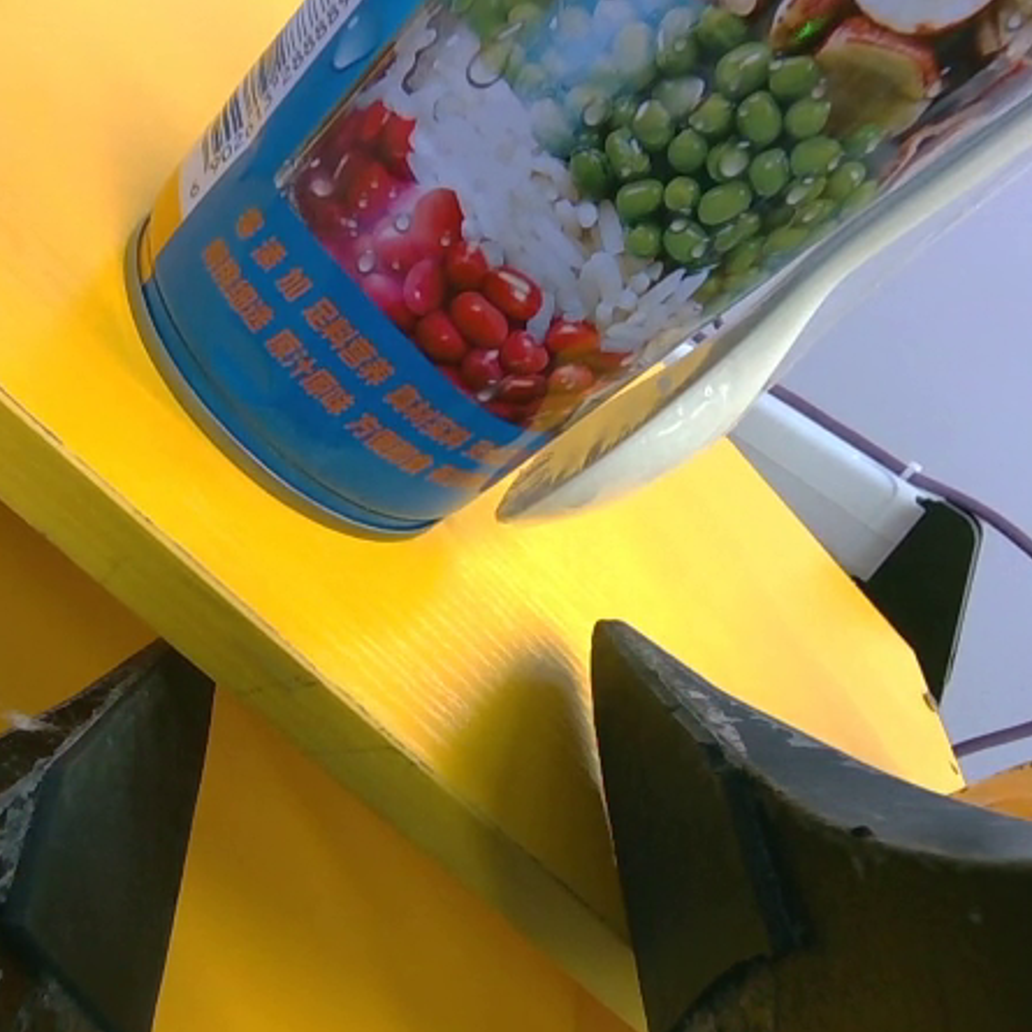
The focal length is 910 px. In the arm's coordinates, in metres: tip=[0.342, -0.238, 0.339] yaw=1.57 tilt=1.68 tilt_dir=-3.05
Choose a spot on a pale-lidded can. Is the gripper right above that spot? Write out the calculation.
Pale-lidded can: pixel (485, 186)
Spot straight below the gripper: (396, 639)
Gap right in the image ≈ -0.042 m (as if seen from straight overhead; perspective puts the point's pixel right of the landing spot)
Gap up in the image ≈ 0.001 m
Image right, in the arm's axes = (cos(yaw), sin(yaw)) = (cos(1.57), sin(1.57)) = (0.001, 1.000)
Image up, in the arm's axes = (-sin(yaw), cos(yaw)) = (-1.000, 0.001)
Move = gap right × image right + gap up × image up = -0.042 × (0.001, 1.000) + 0.001 × (-1.000, 0.001) = (-0.001, -0.042) m
Goal = tip + move = (0.342, -0.238) + (-0.001, -0.042) = (0.341, -0.280) m
Distance to move = √((-0.001)² + (-0.042)²) = 0.042 m
Lined up (within 0.02 m)? 0.042 ≥ 0.02, so no
